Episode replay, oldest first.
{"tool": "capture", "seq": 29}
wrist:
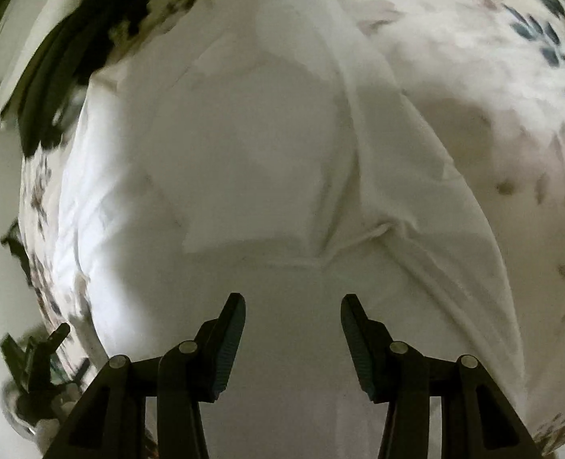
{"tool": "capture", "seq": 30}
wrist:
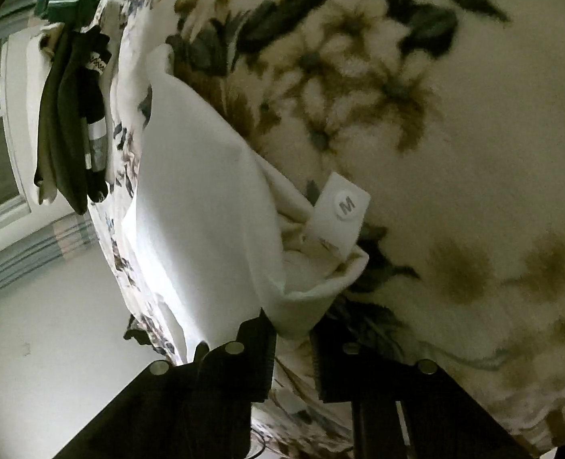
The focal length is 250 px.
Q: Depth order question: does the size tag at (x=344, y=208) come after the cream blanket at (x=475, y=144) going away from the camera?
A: Yes.
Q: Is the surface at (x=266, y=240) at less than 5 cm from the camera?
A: No.
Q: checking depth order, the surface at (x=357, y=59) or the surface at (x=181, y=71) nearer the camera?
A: The surface at (x=357, y=59).
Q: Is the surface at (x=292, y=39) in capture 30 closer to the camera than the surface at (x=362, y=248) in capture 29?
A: Yes.
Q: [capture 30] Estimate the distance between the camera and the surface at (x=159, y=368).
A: Around 6.6 cm.
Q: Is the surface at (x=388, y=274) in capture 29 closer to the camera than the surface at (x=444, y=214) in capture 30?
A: No.
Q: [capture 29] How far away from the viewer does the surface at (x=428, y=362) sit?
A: Around 6.1 cm.
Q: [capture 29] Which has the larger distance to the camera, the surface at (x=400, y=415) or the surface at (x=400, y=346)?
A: The surface at (x=400, y=346).
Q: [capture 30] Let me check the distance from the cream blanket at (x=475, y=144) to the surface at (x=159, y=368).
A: Around 13.0 cm.
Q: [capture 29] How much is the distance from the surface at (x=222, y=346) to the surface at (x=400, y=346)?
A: Around 6.3 cm.
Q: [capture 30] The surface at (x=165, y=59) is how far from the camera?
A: Around 14.8 cm.
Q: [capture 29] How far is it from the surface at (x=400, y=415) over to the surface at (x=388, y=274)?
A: Around 12.5 cm.
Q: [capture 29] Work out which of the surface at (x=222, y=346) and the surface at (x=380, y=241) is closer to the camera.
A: The surface at (x=222, y=346).
